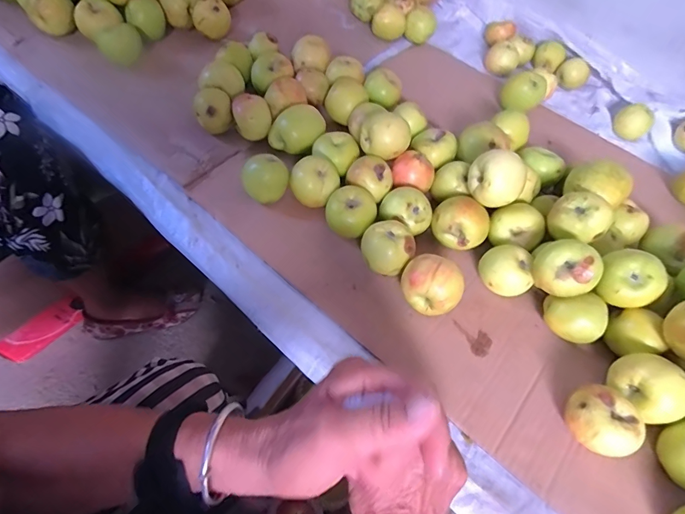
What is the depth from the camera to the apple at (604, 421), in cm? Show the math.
Edge pixels: (564, 422), (643, 422)
Actual span parallel to the image plane ≈ 7.6 cm
Apparent span = 643 − 564 = 79 px
Focal length ≈ 410 px
Depth = focal length × actual span / apparent span = 410 × 7.6 / 79 = 39.4 cm
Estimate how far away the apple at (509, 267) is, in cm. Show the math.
Edge pixels: (478, 270), (531, 270)
Actual span parallel to the image plane ≈ 6.2 cm
Apparent span = 531 − 478 = 53 px
Depth = focal length × actual span / apparent span = 410 × 6.2 / 53 = 48.0 cm
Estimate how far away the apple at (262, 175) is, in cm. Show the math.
Edge pixels: (264, 153), (264, 204)
Actual span parallel to the image plane ≈ 6.5 cm
Apparent span = 204 − 153 = 51 px
Depth = focal length × actual span / apparent span = 410 × 6.5 / 51 = 52.3 cm
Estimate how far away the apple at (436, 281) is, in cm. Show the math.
Edge pixels: (400, 284), (464, 284)
Actual span parallel to the image plane ≈ 7.1 cm
Apparent span = 464 − 400 = 64 px
Depth = focal length × actual span / apparent span = 410 × 7.1 / 64 = 45.5 cm
